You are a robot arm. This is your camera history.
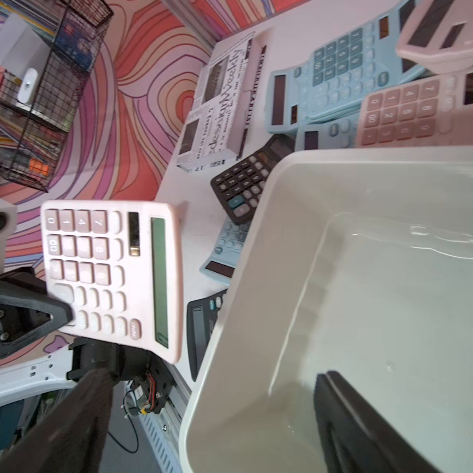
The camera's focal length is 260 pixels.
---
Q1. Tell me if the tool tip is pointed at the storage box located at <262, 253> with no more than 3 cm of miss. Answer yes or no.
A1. No.

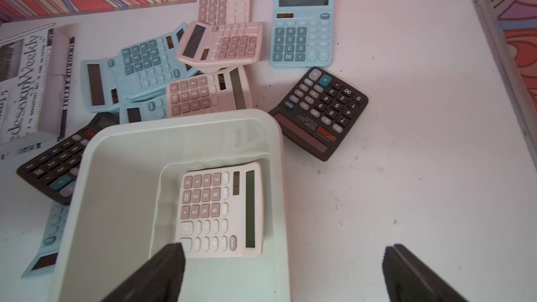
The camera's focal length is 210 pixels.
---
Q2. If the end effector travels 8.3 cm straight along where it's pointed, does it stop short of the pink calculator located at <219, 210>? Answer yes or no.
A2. Yes.

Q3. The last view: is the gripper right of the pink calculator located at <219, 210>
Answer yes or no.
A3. Yes.

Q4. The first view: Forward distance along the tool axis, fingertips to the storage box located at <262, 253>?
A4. Roughly 16.1 cm.

